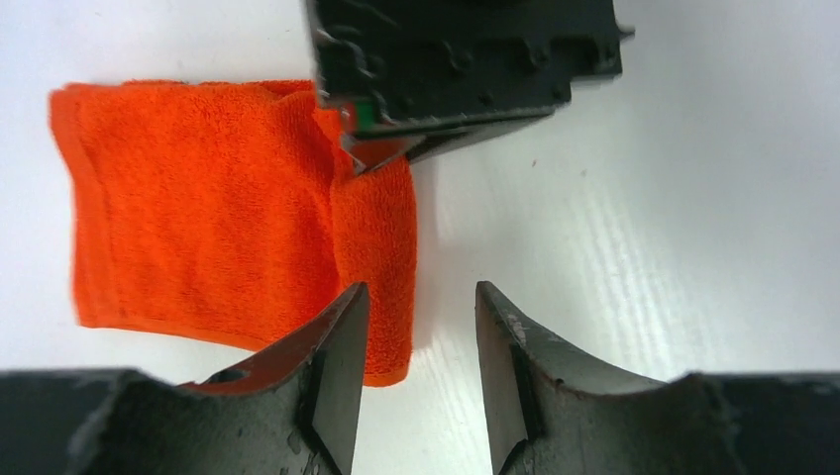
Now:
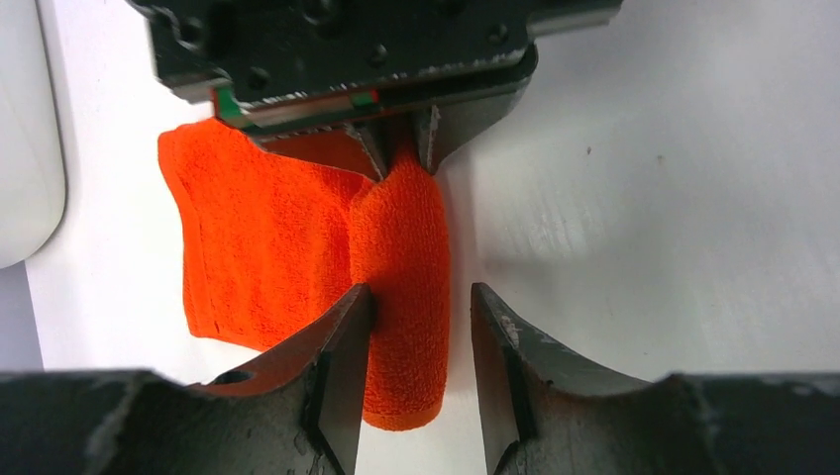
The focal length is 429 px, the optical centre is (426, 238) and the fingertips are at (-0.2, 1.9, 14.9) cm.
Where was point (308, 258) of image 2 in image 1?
[265, 239]
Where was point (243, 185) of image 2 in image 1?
[180, 161]
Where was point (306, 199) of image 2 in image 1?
[269, 181]
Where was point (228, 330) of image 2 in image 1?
[142, 316]
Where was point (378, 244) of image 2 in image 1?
[373, 225]
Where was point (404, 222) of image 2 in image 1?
[395, 206]
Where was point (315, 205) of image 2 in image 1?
[279, 187]
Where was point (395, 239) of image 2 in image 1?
[388, 221]
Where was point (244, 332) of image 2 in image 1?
[167, 317]
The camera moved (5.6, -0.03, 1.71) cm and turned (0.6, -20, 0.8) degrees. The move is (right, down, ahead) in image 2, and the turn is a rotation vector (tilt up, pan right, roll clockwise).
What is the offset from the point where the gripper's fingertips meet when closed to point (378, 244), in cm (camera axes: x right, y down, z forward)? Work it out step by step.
Match in image 1: (373, 225)
Lens distortion: small
Without the rotation = (373, 225) rotated by (-0.6, 20, -0.8) degrees = (525, 229)
Disparity in x = 525 - 378 = 147 px
Pixels from centre = 525 - 426 = 99 px
Depth = (focal length * move right - pixels from centre * move ahead) / disparity = (429 * 5.6 - 99 * 1.71) / 147 = (2402.4 - 169.29) / 147 = 2233.11 / 147 = 15.2 cm
Right of the camera = (x - centre x) * depth / focal length = (378 - 426) * 15.2 / 429 = -1.7 cm
Down from the camera = (y - centre y) * depth / focal length = (244 - 238) * 15.2 / 429 = 0.2 cm
From the fingertips = (right, down, depth) - fingertips = (-1.7, 0.2, 15.2) - (-0.2, 1.9, 14.9) = (-1.5, -1.7, 0.3) cm
Between the fingers? maybe
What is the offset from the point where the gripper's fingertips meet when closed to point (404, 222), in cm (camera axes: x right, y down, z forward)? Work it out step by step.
Match in image 1: (395, 206)
Lens distortion: small
Without the rotation = (395, 206) rotated by (-0.6, 20, -0.8) degrees = (547, 209)
Disparity in x = 547 - 404 = 143 px
Pixels from centre = 547 - 426 = 121 px
Depth = (focal length * move right - pixels from centre * move ahead) / disparity = (429 * 5.6 - 121 * 1.71) / 143 = (2402.4 - 206.91) / 143 = 2195.49 / 143 = 15.4 cm
Right of the camera = (x - centre x) * depth / focal length = (404 - 426) * 15.4 / 429 = -0.8 cm
Down from the camera = (y - centre y) * depth / focal length = (222 - 238) * 15.4 / 429 = -0.6 cm
From the fingertips = (right, down, depth) - fingertips = (-0.8, -0.6, 15.4) - (-0.2, 1.9, 14.9) = (-0.6, -2.5, 0.5) cm
Between the fingers? no
